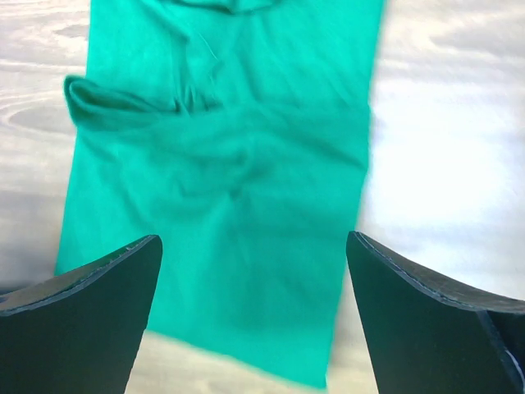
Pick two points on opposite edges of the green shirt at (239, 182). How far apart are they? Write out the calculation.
Real span ~ 23.6 cm
Edge pixels: (72, 165), (360, 195)
Span in pixels = sqrt((360 - 72)**2 + (195 - 165)**2) = 290 px
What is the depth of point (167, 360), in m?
0.270
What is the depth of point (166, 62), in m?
0.250
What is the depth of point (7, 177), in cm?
29.1
